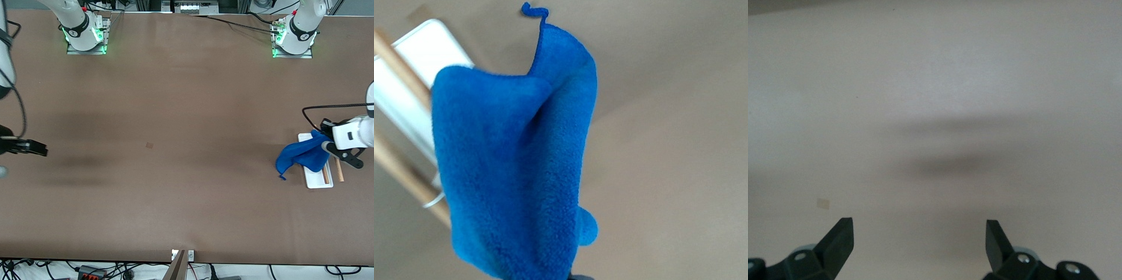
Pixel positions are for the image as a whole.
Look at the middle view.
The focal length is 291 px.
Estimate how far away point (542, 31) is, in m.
0.321
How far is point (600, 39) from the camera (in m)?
0.338
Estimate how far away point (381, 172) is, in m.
0.341
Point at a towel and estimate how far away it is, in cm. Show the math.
Pixel: (513, 164)
Endpoints: (438, 166), (582, 165)
Apparent size = √((582 - 438)² + (166 - 165)²) = 144 px
Physical size ≈ 6.7 cm
Distance = focal length · physical size / apparent size = 291 · 6.7 / 144 = 13.5 cm
